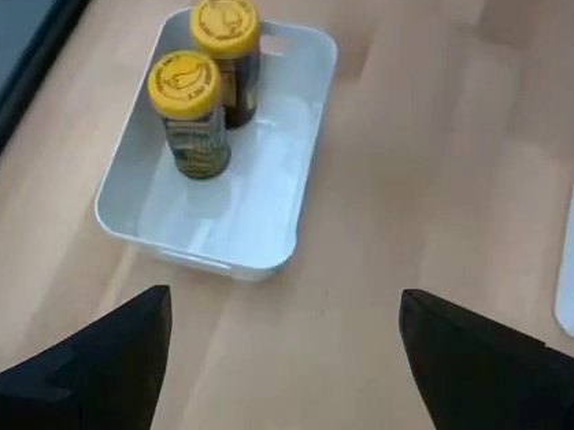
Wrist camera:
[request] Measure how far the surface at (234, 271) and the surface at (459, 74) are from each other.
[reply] About 11.6 inches, straight-line.
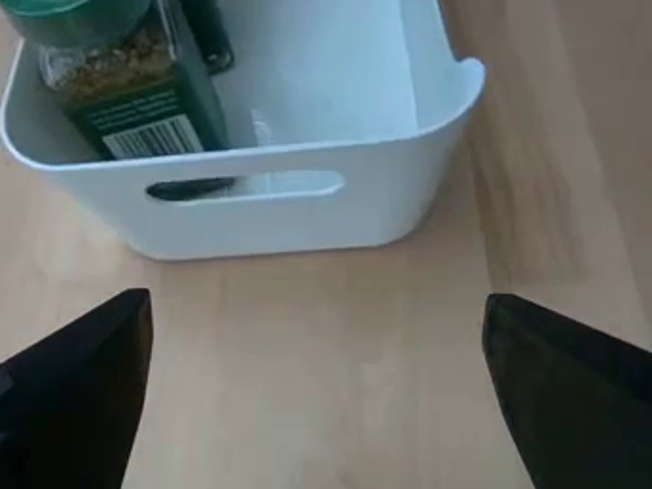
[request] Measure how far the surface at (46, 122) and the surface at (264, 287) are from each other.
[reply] About 3.8 inches, straight-line.
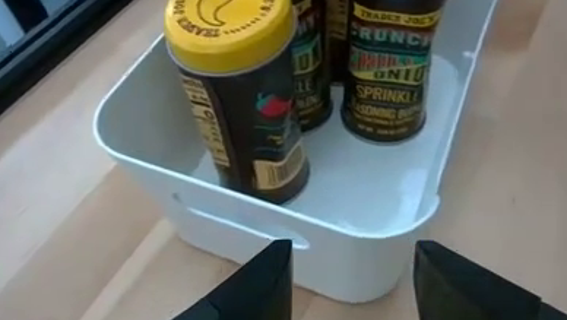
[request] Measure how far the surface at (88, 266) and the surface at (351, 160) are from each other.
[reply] About 5.9 inches, straight-line.
